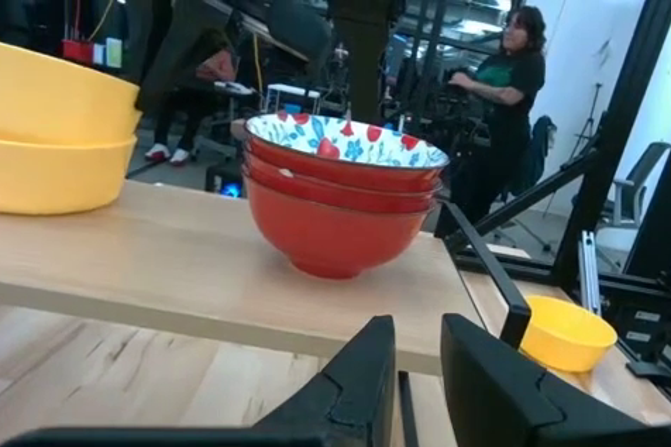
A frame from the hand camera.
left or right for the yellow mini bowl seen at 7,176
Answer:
left
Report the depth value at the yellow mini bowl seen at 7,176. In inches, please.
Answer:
9.7
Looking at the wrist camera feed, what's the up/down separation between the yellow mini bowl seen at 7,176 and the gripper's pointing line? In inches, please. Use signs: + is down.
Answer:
-0.5
